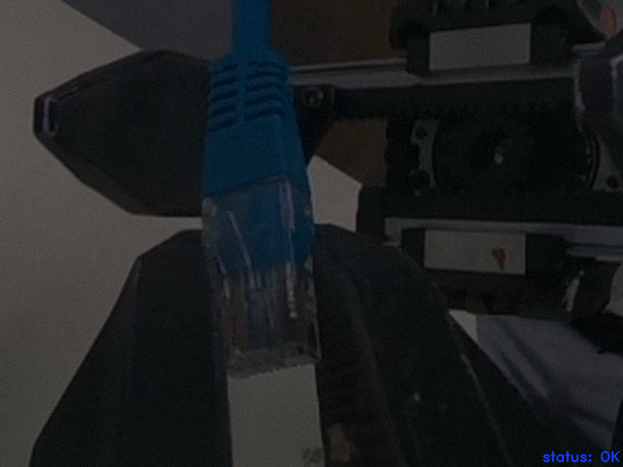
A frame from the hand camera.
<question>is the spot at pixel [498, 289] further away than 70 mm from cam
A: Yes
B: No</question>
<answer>A: Yes</answer>
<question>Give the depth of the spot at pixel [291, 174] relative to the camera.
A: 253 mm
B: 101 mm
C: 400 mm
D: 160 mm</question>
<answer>B: 101 mm</answer>
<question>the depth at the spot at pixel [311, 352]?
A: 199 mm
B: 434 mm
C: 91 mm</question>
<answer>C: 91 mm</answer>
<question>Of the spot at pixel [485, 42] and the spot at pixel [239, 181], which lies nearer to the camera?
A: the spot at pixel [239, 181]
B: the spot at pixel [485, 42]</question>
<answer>A: the spot at pixel [239, 181]</answer>
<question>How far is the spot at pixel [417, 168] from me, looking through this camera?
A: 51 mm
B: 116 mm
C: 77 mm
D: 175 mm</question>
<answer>D: 175 mm</answer>
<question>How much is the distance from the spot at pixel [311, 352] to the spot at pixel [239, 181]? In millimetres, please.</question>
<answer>22 mm</answer>
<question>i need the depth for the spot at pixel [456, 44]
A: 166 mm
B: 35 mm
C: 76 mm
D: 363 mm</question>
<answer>A: 166 mm</answer>
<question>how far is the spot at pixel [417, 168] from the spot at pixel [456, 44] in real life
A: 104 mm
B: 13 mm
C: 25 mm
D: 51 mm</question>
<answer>C: 25 mm</answer>
